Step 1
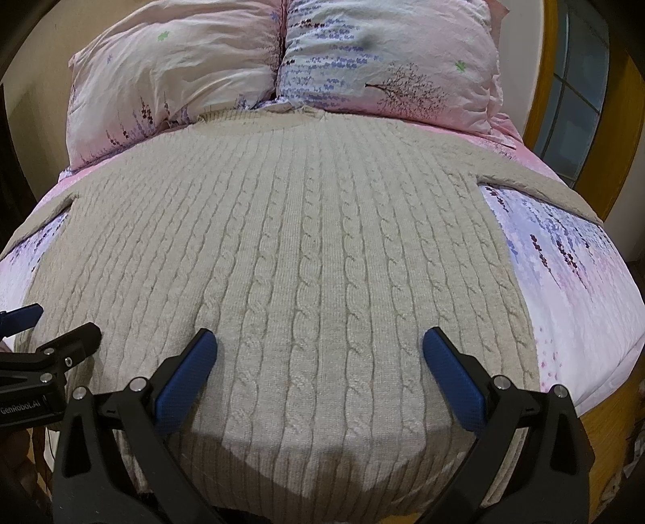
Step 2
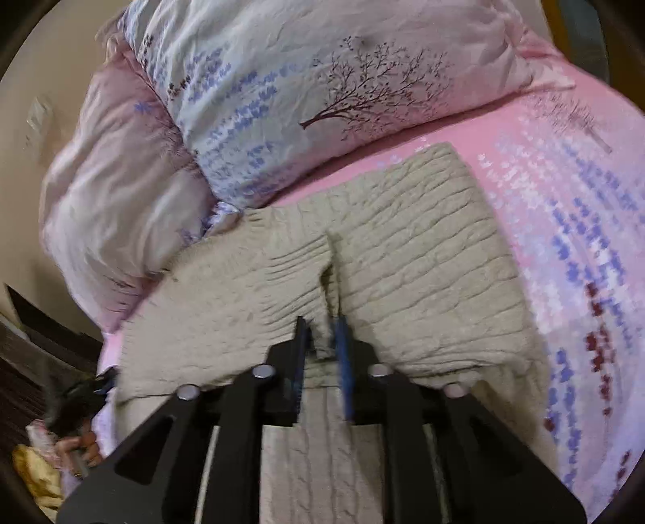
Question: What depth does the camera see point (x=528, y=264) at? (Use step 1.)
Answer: Close to 0.146 metres.

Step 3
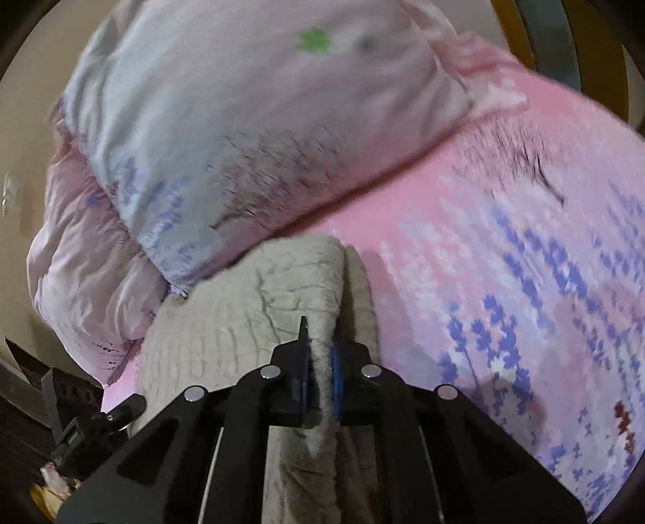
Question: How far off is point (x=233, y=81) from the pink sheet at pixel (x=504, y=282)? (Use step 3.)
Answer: Close to 0.211 metres.

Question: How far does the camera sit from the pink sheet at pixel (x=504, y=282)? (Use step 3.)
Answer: That's 0.105 metres.

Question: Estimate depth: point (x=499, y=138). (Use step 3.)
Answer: The camera is 0.146 metres from point (x=499, y=138).

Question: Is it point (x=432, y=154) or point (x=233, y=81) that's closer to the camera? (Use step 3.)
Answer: That would be point (x=233, y=81).

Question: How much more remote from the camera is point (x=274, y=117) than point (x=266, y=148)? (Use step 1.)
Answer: Point (x=274, y=117) is farther by 0.088 metres.

